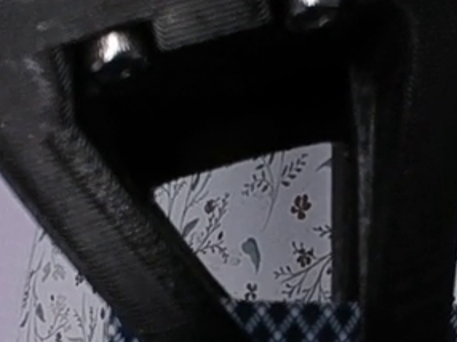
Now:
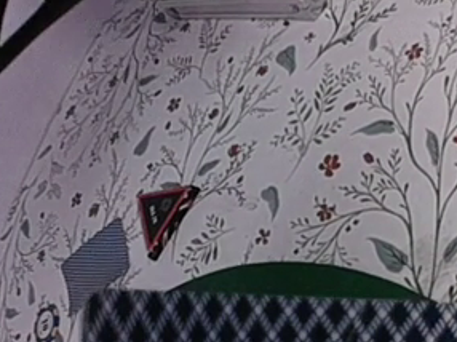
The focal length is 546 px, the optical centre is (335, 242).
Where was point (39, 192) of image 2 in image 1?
[45, 275]
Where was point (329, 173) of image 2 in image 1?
[302, 215]
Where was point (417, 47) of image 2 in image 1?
hidden
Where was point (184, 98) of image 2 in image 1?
hidden
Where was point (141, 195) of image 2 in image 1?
hidden
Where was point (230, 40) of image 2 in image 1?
hidden
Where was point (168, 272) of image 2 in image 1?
hidden
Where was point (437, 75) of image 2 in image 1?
hidden
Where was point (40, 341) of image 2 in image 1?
out of view
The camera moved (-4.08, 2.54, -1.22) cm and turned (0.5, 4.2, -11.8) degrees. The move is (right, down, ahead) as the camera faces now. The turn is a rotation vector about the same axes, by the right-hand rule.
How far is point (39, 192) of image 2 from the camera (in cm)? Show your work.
Same point in image 1: (45, 275)
Lens distortion: too large to triangulate
Depth ≈ 55.4 cm
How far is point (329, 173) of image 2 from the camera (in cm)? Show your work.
Same point in image 1: (302, 215)
Lens distortion: small
Without the rotation = (302, 215) rotated by (-0.5, -4.2, 11.8) degrees = (268, 209)
Shift in x = 268 - 329 = -61 px
Pixels from centre = 268 - 335 = -67 px
Depth = (focal length * move right - pixels from centre * move ahead) / shift = (546 * (-4.08) - (-67) * (-1.22)) / (-61) = (-2227.68 - 81.74) / (-61) = -2309.42 / (-61) = 37.9 cm
